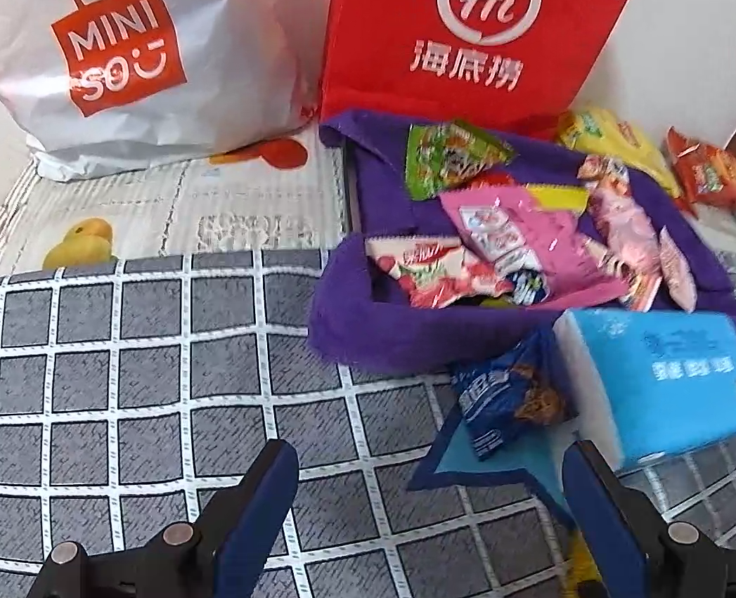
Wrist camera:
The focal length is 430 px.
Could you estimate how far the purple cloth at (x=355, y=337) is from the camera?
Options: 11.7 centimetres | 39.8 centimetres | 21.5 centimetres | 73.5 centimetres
21.5 centimetres
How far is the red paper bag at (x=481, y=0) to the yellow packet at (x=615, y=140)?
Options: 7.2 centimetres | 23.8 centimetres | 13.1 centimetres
23.8 centimetres
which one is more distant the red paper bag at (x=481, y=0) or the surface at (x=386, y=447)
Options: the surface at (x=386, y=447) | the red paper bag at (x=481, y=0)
the red paper bag at (x=481, y=0)
